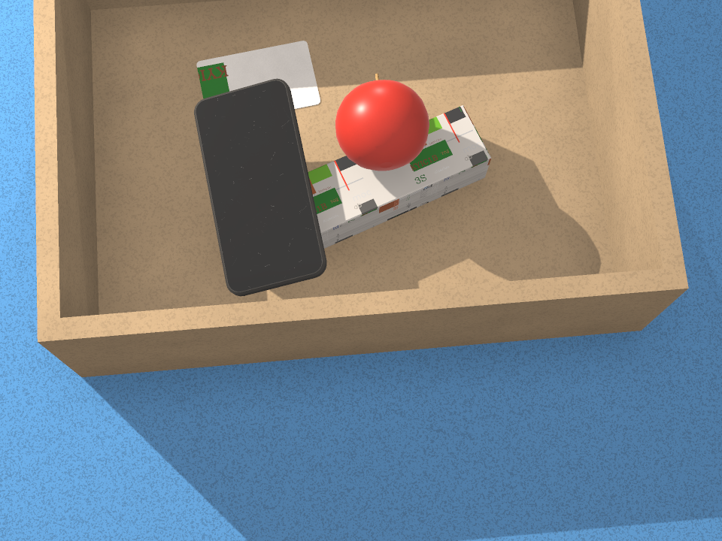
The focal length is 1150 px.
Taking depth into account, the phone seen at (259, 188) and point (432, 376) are 0.180 m apart.
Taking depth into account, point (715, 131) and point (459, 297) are 0.289 m apart.
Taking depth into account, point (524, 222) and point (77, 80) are 0.337 m apart.
